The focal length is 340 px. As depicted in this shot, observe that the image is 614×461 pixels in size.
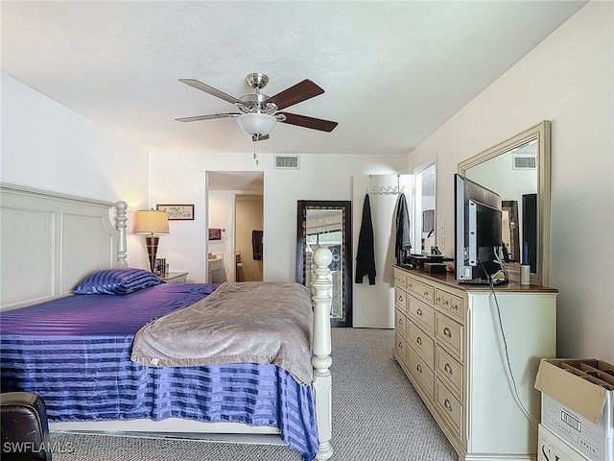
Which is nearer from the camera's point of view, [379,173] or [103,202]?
[103,202]

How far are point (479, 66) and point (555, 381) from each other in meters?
1.87

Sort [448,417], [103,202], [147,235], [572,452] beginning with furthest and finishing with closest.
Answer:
[147,235] → [103,202] → [448,417] → [572,452]

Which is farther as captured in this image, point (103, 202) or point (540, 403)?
point (103, 202)

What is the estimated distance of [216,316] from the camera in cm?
201

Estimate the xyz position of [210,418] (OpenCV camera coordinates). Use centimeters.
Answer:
(-51, 99, 179)

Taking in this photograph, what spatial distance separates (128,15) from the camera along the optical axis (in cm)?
172

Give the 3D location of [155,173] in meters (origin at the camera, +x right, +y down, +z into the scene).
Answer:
(-2.08, -0.78, 4.68)

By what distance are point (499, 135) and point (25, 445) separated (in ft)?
9.80

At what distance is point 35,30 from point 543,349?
3183 mm

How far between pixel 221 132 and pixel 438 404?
3185mm

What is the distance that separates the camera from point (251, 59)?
6.97ft

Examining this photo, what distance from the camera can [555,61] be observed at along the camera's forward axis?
183cm

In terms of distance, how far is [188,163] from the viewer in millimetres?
4703

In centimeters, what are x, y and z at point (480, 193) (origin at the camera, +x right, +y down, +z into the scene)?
(105, -22, 206)

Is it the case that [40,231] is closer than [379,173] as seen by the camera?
Yes

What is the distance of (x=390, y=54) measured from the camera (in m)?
2.07

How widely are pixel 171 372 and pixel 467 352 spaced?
1566 millimetres

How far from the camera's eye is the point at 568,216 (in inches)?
69.4

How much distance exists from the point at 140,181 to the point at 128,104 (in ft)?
5.56

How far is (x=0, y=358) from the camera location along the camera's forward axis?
5.92 feet

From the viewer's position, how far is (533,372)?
173cm

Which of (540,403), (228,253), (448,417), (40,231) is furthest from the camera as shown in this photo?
(228,253)
